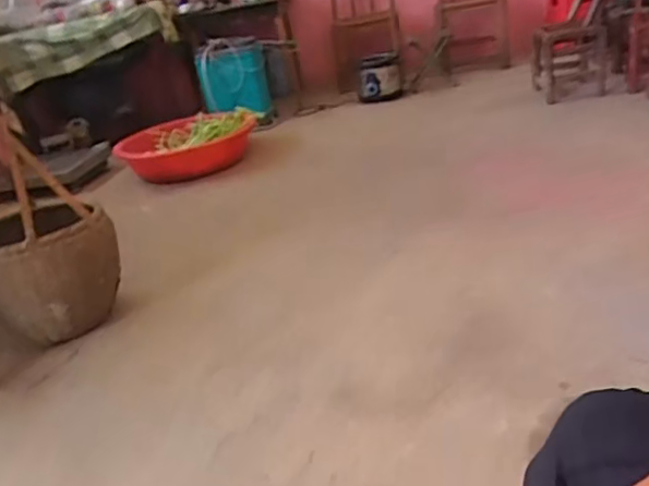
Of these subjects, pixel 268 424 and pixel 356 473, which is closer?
pixel 356 473

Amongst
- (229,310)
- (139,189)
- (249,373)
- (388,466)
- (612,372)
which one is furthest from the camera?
(139,189)

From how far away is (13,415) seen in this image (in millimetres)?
1266

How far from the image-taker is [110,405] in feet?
4.34

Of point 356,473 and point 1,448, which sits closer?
point 356,473

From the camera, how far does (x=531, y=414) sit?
3.463ft

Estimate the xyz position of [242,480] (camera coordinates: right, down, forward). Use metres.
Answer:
(-0.142, 0.411, 1.060)

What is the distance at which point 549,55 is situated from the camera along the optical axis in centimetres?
255.4

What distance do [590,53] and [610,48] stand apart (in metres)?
0.09

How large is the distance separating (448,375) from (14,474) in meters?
0.85

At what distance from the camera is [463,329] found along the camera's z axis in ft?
4.72

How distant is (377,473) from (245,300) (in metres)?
0.64

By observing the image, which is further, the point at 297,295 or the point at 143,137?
the point at 143,137

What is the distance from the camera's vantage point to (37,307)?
1425mm

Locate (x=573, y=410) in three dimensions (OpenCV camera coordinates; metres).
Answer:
(0.194, 0.130, 0.481)

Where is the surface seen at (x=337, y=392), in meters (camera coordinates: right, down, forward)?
(0.025, 0.296, 1.209)

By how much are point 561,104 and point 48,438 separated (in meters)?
2.26

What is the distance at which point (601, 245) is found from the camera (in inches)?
62.98

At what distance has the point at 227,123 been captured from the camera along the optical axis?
2564mm

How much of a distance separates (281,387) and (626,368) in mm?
653

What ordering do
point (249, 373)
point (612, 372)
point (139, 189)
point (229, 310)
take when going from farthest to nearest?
point (139, 189)
point (229, 310)
point (249, 373)
point (612, 372)

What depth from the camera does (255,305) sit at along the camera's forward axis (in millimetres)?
1528

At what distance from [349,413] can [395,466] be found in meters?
0.16
